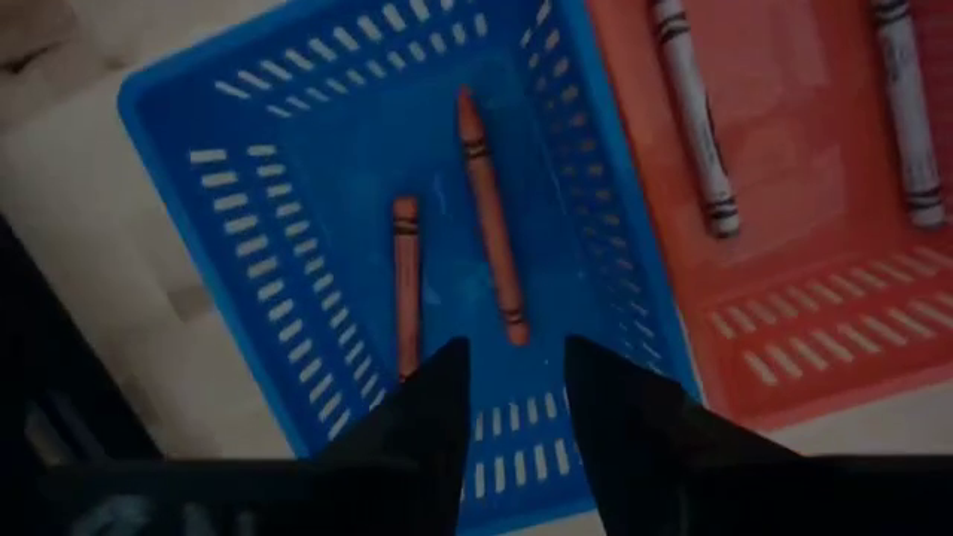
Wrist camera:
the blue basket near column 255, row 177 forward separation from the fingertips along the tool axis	6.3 centimeters
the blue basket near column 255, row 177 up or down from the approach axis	Up
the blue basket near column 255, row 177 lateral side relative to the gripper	Left
